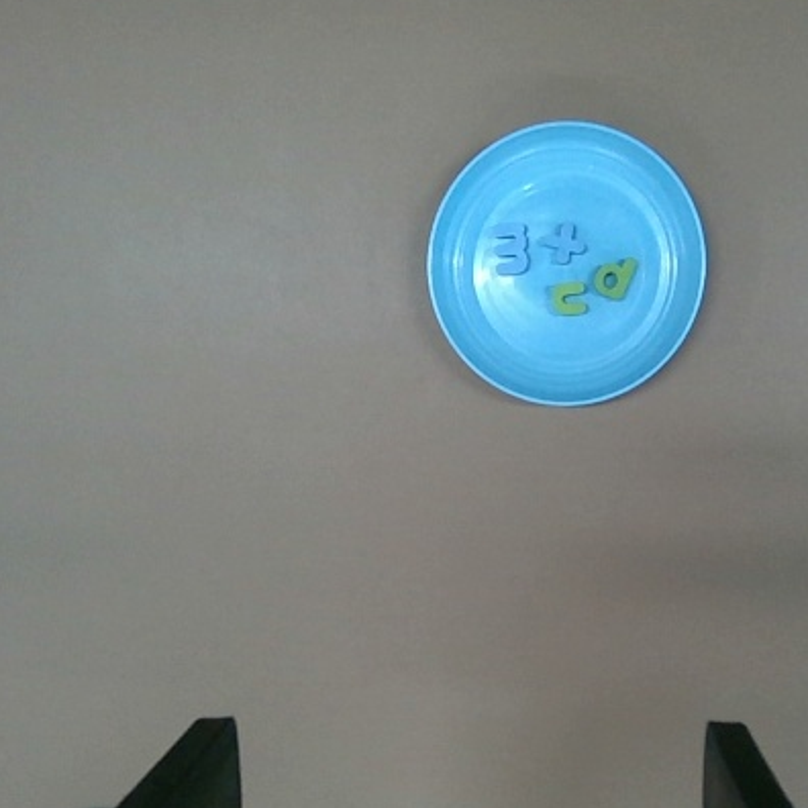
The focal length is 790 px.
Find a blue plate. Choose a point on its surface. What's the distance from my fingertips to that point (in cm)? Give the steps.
Where the fingertips would meet: at (471, 766), depth ≈ 16.4 cm
Blue plate: at (566, 245), depth ≈ 58.3 cm
Forward = object depth - fingertip depth = 58.3 - 16.4 = 41.9 cm
Right of the fingertips ≈ 4.4 cm
Down from the fingertips ≈ -22.6 cm
Distance = sqrt(forward^2 + right^2 + down^2) = sqrt(41.9^2 + 4.4^2 + (-22.6)^2) = 47.8 cm
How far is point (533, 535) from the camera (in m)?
0.623
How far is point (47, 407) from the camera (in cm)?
61.4
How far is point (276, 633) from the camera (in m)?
0.640
